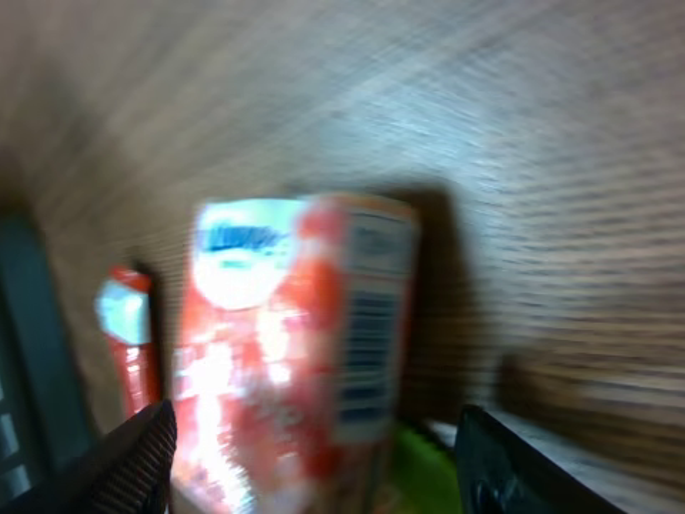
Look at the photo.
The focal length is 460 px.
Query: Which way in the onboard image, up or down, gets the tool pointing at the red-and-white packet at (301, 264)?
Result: up
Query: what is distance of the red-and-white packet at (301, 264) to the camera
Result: 9 centimetres
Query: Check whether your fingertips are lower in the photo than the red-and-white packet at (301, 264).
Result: yes
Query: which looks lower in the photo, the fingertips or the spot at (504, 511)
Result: the spot at (504, 511)
